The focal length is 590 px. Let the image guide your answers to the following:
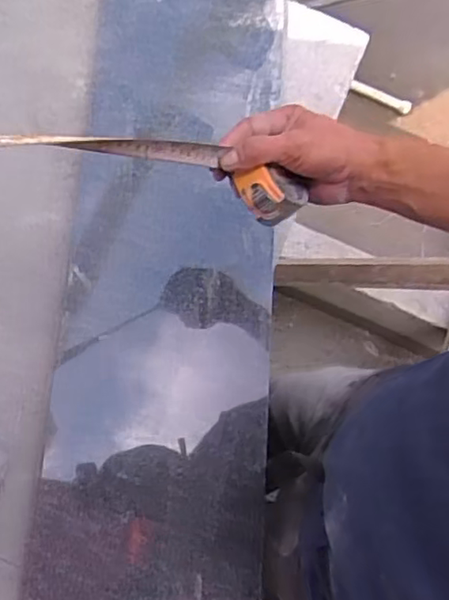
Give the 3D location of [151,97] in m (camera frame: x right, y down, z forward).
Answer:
(-0.105, -0.276, 0.839)

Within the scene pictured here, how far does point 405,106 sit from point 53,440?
1.729 m

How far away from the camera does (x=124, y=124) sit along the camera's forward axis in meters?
0.819

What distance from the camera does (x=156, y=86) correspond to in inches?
33.35

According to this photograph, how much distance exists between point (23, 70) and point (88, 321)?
396 millimetres

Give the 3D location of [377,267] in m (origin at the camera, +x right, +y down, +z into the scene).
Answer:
(0.301, -0.061, 1.276)

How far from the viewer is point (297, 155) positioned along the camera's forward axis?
555 millimetres

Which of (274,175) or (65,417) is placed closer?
(274,175)

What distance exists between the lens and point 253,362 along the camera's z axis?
2.459 feet

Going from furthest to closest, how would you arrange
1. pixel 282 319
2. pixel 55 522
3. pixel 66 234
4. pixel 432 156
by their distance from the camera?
pixel 282 319, pixel 66 234, pixel 55 522, pixel 432 156

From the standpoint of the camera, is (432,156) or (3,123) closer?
(432,156)

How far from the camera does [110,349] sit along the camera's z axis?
2.342 feet

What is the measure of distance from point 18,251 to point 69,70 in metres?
0.288

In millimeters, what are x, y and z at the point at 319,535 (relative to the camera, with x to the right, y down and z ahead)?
(91, 231, 581)

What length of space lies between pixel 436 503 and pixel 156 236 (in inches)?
21.00

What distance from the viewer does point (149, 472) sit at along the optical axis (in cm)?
67.4

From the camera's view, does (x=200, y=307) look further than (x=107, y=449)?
Yes

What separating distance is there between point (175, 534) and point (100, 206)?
0.413 metres

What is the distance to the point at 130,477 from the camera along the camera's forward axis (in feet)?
2.186

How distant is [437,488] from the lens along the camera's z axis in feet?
1.041

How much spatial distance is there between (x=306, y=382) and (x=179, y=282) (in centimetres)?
21.8

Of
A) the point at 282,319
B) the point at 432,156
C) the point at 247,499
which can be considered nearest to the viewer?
the point at 432,156

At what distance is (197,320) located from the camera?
2.469ft
